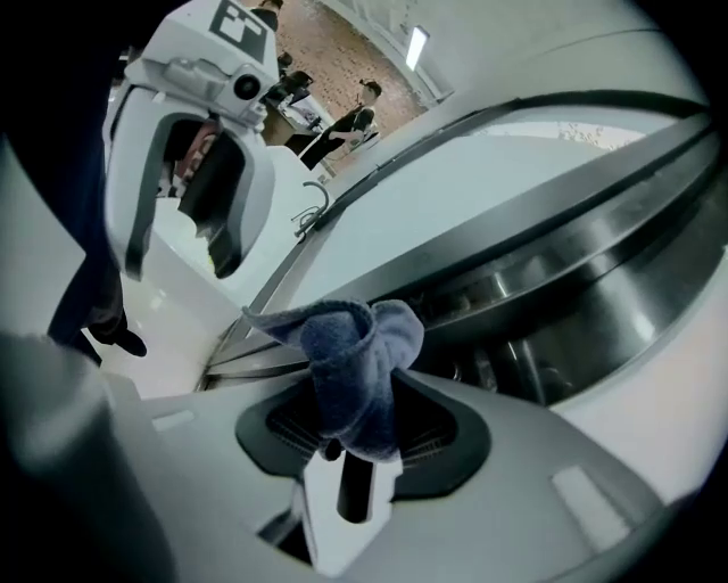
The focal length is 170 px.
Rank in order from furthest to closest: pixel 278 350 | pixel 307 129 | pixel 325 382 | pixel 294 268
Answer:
1. pixel 307 129
2. pixel 294 268
3. pixel 278 350
4. pixel 325 382

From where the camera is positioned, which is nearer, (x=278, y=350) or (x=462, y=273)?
(x=462, y=273)

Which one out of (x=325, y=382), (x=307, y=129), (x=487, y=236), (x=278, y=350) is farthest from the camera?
(x=307, y=129)

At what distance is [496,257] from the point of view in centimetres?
13.3

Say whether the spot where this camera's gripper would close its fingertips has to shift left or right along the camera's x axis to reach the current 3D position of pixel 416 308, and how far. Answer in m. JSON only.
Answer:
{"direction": "right", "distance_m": 0.059}

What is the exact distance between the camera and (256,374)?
296 millimetres

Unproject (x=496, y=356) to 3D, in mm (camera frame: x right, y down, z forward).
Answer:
(108, 58, 113)

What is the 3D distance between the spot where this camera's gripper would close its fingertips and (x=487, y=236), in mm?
163

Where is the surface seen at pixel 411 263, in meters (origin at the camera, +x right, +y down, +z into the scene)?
(0.054, -0.025, 0.189)

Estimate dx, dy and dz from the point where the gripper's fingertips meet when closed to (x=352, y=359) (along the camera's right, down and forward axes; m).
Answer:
(0.002, -0.018, -0.028)

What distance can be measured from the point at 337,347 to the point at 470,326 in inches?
4.37

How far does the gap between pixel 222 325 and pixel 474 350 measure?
93.1 centimetres

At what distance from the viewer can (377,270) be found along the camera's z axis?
0.23m

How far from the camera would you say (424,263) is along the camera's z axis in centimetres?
17.4

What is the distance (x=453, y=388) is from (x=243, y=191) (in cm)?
14.6

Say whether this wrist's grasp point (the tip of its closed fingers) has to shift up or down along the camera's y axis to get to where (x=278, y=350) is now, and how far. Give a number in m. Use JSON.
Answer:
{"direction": "down", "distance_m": 0.064}

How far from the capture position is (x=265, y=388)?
66 millimetres

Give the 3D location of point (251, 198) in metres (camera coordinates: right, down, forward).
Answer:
(-0.060, -0.046, 0.077)

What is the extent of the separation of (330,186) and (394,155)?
1015 mm

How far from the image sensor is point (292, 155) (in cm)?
134.8

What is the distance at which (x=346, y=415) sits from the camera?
8.1cm

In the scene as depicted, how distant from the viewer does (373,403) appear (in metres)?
0.09

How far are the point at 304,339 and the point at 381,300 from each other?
0.12m

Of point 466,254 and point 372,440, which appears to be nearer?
point 372,440

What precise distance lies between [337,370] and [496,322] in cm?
12.8

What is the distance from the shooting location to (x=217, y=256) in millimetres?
74

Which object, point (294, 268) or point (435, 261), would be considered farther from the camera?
point (294, 268)
